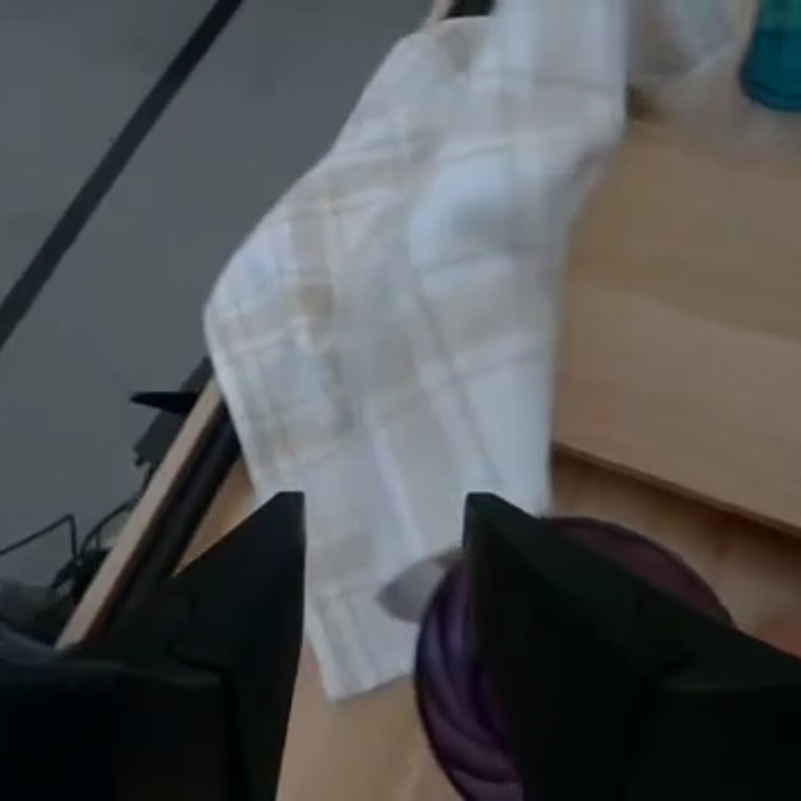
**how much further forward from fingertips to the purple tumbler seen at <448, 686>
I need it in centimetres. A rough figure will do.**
7

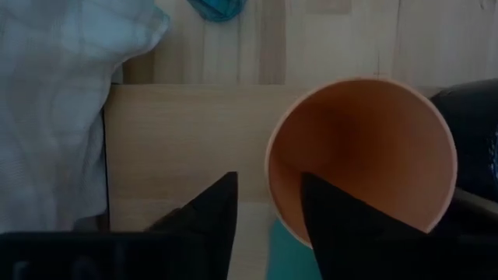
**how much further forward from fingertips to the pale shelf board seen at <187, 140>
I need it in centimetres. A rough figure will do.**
13

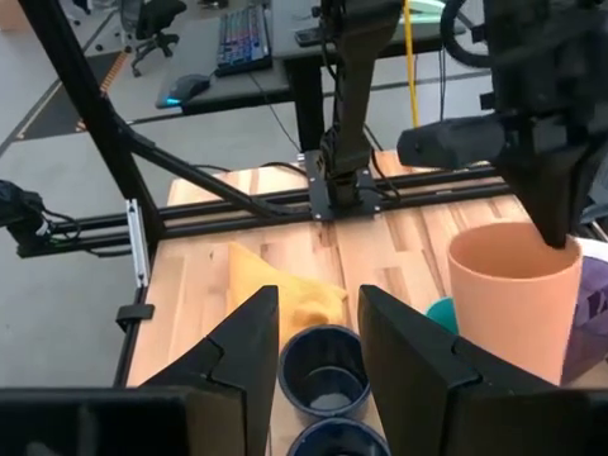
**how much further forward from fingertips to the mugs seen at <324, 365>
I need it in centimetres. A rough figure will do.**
32

